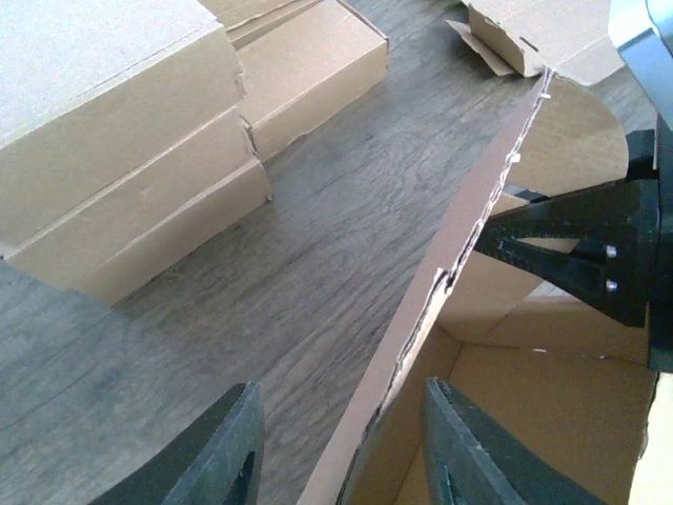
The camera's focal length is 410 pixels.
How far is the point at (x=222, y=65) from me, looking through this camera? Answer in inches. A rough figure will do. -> The distance between the lens and the point at (x=222, y=65) is 10 inches.
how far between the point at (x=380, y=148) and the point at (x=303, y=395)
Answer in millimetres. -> Measured point to point, the point at (x=380, y=148) and the point at (x=303, y=395) are 257 millimetres apart.
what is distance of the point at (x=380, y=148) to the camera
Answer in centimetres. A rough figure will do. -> The depth of the point at (x=380, y=148) is 43 centimetres.
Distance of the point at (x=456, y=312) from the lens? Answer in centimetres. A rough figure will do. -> Along the camera's viewing axis, the point at (x=456, y=312) is 28 centimetres out.
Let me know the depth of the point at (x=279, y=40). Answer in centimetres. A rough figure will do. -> Looking through the camera, the point at (x=279, y=40) is about 42 centimetres away.
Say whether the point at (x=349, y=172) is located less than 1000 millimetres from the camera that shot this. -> Yep.
